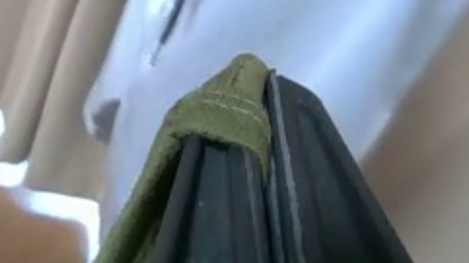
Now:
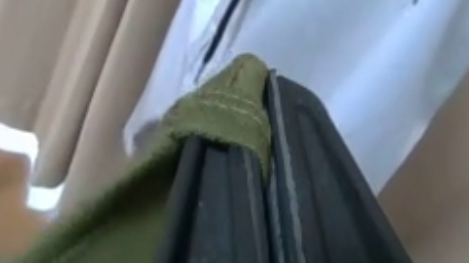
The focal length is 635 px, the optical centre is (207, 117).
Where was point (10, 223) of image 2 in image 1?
out of view
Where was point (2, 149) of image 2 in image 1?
out of view
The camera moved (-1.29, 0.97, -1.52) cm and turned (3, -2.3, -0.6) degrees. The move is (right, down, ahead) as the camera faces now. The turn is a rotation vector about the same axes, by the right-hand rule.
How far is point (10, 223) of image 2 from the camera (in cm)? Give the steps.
Same point in image 1: out of view, so can't triangulate
Depth ≈ 104.8 cm
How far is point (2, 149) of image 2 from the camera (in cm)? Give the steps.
Same point in image 1: out of view, so can't triangulate
Depth ≈ 113.5 cm
